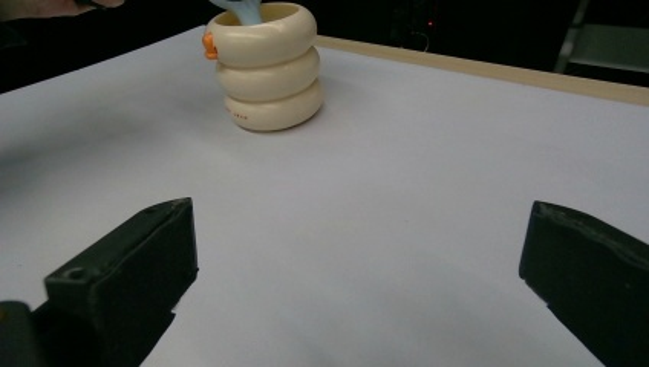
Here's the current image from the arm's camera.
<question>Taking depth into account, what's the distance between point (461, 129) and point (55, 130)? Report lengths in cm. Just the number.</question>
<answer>44.1</answer>
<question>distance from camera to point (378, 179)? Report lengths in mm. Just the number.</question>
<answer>263</answer>
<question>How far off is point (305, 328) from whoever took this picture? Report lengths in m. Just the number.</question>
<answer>0.178</answer>
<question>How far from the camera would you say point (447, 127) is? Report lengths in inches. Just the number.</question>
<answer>12.2</answer>
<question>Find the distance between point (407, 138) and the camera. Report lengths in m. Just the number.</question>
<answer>0.301</answer>
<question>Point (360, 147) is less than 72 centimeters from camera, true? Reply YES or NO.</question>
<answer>YES</answer>
